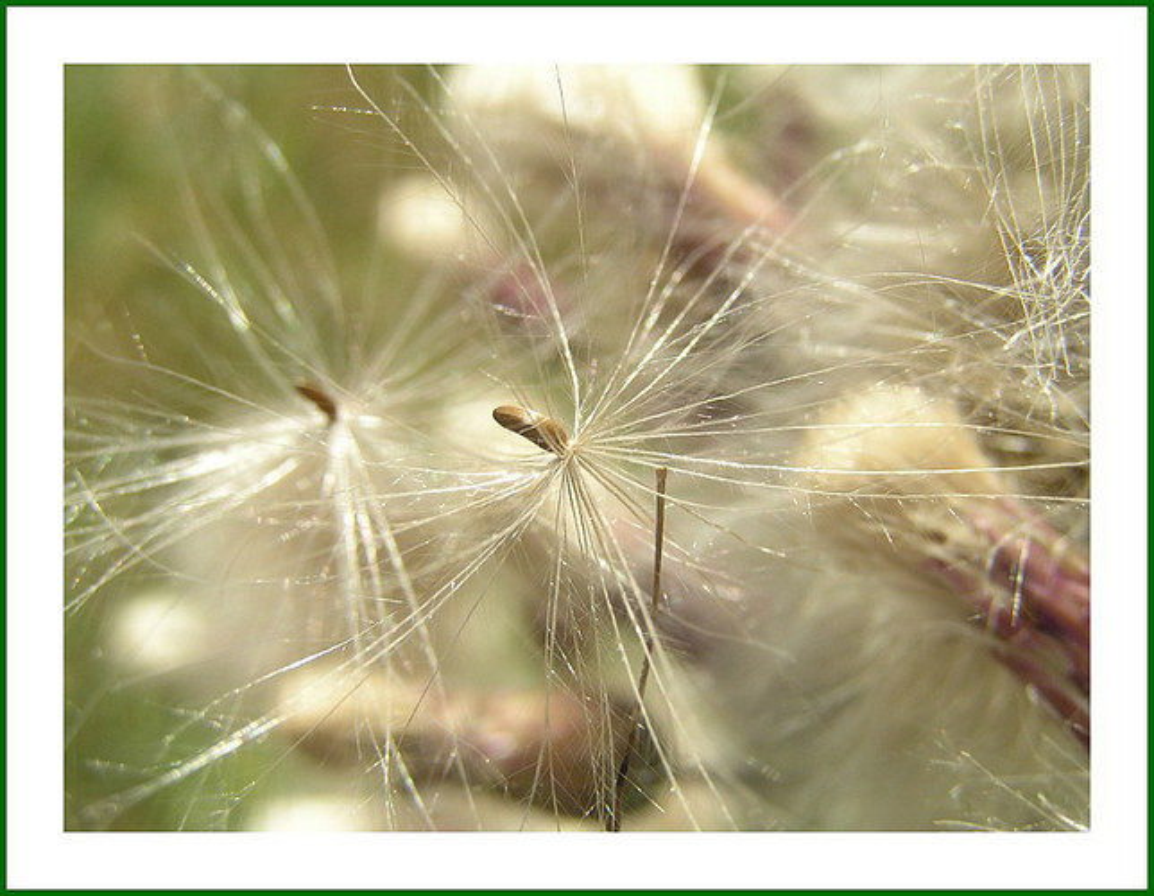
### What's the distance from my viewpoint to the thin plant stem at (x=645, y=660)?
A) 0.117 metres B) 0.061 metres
B)

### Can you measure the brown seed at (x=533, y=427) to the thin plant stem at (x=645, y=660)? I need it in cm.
1.0 centimetres

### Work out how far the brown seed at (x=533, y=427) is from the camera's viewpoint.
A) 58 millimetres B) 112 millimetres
A)

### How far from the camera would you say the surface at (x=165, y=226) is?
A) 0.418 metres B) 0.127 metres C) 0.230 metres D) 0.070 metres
D)

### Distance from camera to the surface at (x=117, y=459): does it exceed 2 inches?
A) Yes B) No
A)

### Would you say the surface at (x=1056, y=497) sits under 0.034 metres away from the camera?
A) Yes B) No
B)

